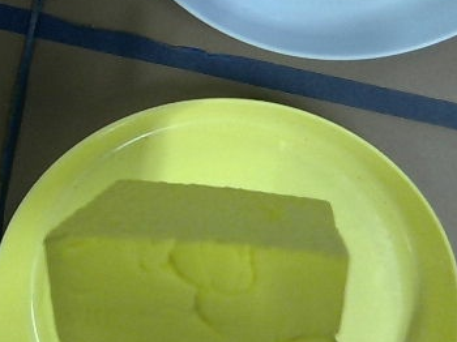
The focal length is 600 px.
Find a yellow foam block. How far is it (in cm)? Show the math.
Pixel: (196, 295)
Edge pixels: (54, 310), (341, 310)
Span in pixels = 341 - 54 = 287 px
Physical span ≈ 5.7 cm
Depth = focal length × physical span / span in pixels = 600 × 5.7 / 287 = 11.9 cm
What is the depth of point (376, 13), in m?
0.24
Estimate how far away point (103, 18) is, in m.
0.25
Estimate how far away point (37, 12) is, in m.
0.25
